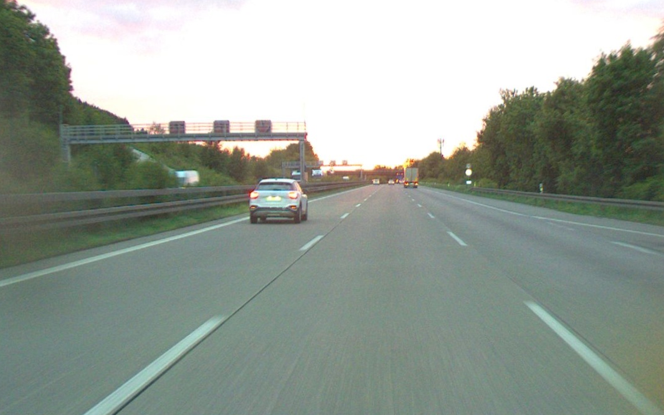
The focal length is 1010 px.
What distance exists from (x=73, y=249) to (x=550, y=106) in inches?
2410

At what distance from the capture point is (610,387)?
748 cm

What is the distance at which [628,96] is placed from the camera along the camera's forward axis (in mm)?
56943

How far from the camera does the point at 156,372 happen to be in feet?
27.1

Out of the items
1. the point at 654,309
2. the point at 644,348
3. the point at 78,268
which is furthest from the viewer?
the point at 78,268

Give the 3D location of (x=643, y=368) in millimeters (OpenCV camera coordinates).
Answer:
(2616, 1288, 8302)

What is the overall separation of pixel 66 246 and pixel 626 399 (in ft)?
55.7

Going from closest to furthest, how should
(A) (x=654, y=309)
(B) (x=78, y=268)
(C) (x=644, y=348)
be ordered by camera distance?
(C) (x=644, y=348)
(A) (x=654, y=309)
(B) (x=78, y=268)

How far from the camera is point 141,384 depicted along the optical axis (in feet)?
25.6

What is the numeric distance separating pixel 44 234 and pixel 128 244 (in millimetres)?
2654

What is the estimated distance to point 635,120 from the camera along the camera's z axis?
56.1 meters

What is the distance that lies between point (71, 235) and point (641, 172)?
1540 inches

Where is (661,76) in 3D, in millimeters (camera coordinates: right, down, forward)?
(19134, -7262, 56908)

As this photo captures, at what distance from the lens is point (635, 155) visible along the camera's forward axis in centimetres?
5649

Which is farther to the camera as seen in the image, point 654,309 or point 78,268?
point 78,268

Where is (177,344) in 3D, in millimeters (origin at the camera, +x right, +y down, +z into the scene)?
(-1447, 1235, 9711)

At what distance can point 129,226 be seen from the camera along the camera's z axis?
29.2 m

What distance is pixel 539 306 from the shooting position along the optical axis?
41.1ft

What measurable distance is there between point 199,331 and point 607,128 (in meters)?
55.8

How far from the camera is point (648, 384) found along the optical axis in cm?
770

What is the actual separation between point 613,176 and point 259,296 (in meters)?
49.4
